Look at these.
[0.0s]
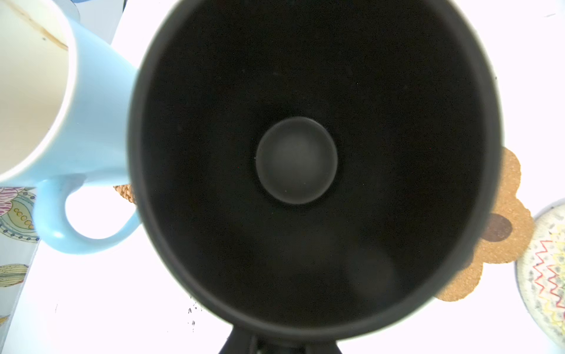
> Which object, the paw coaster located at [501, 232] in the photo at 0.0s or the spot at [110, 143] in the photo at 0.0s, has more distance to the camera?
The paw coaster located at [501, 232] in the photo at 0.0s.
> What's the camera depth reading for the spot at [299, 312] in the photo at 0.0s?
5.7 centimeters.
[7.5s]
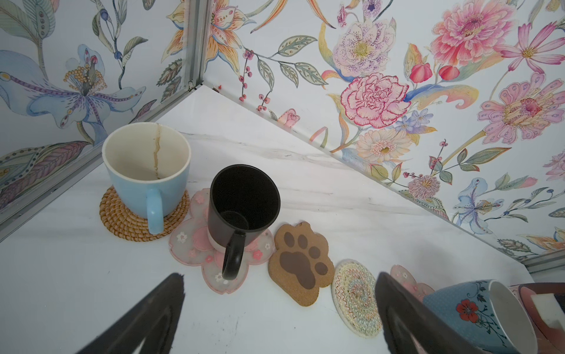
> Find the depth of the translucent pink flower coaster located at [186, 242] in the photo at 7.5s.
28.1 centimeters.
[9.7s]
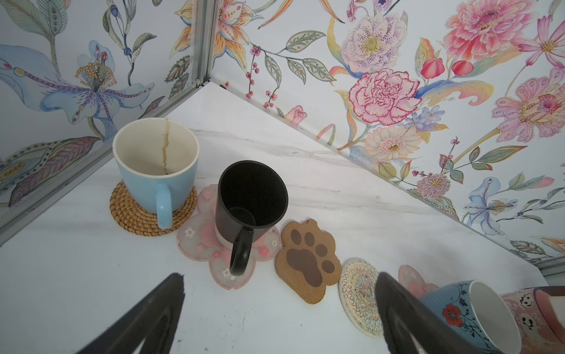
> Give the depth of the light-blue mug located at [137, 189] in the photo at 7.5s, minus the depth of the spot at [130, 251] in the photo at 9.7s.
-4.6 centimeters.
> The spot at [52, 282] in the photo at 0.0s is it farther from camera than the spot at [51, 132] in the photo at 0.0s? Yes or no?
Yes.
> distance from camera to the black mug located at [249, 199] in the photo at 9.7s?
31.0 centimeters.
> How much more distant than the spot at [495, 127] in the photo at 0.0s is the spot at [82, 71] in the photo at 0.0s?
3.5 centimeters.
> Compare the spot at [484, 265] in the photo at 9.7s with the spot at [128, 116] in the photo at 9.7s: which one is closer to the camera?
The spot at [128, 116] in the photo at 9.7s.
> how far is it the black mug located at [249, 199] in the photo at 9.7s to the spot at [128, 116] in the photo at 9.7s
30.3 centimeters.
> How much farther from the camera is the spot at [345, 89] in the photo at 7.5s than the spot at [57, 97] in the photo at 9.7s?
22.6 centimeters.
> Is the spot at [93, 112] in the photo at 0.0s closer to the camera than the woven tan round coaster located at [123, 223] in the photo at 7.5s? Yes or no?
Yes.
